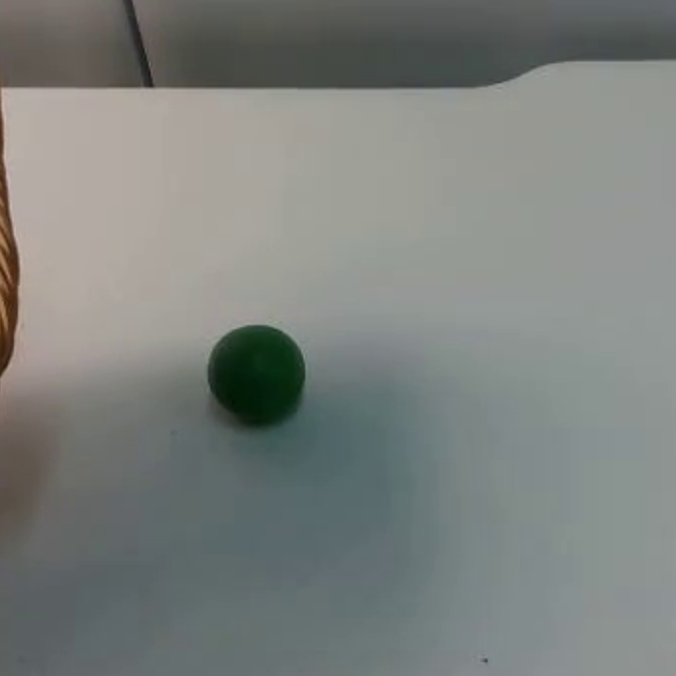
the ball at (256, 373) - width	0.043 meters
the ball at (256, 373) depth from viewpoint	0.532 meters
